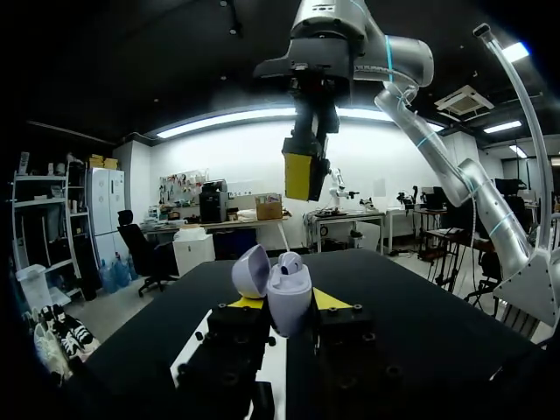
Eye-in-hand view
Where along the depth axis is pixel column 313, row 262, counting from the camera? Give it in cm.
61.0 cm
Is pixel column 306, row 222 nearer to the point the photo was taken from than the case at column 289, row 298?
no
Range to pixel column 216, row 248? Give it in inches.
103.9 in
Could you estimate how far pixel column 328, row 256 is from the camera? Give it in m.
0.664 m
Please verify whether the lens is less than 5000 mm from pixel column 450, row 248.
yes
